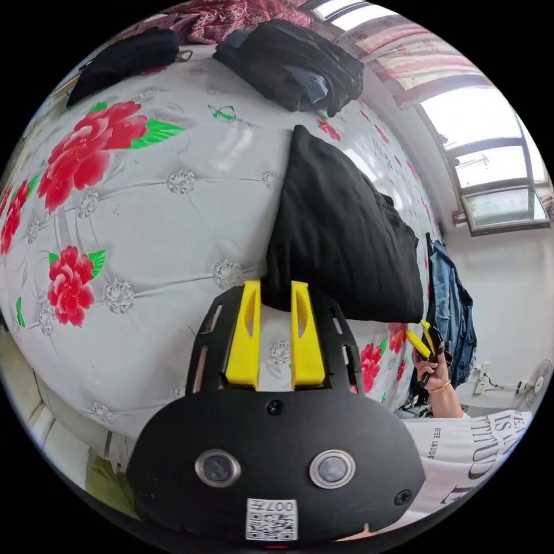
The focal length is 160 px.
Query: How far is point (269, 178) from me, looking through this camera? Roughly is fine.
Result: ~20 cm.
